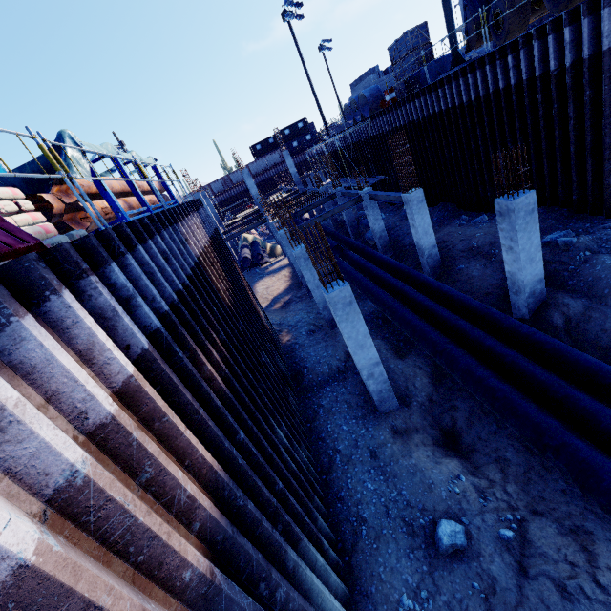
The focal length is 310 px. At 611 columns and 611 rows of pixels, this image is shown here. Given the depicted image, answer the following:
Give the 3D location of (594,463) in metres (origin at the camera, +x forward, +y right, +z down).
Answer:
(4.76, 4.50, 2.46)

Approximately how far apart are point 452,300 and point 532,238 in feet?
9.18

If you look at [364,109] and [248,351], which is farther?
[364,109]

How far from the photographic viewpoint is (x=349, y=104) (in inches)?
969

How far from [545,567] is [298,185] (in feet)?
114

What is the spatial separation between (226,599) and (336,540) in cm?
507

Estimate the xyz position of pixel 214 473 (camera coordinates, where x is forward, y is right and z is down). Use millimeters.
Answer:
(3342, -997, 1833)

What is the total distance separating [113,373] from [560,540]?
755cm

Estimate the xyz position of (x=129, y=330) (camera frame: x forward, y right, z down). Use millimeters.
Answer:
(3102, -1788, 257)

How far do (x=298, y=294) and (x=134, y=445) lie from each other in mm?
18472

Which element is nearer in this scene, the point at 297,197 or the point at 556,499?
the point at 556,499

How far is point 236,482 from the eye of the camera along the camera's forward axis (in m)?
3.96

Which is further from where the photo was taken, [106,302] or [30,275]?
[106,302]

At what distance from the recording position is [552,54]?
9.14 m

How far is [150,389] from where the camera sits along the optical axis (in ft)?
9.58

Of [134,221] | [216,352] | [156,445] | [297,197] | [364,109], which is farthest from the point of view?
[297,197]

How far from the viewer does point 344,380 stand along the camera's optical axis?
10.9 meters

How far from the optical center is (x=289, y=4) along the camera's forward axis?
89.8 feet

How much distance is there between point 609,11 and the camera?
7578 mm

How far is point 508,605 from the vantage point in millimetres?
4855

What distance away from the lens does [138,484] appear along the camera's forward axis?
2.43 meters

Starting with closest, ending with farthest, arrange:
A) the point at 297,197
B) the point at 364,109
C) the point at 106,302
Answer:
the point at 106,302, the point at 364,109, the point at 297,197

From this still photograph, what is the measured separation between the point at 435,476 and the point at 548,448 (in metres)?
2.52
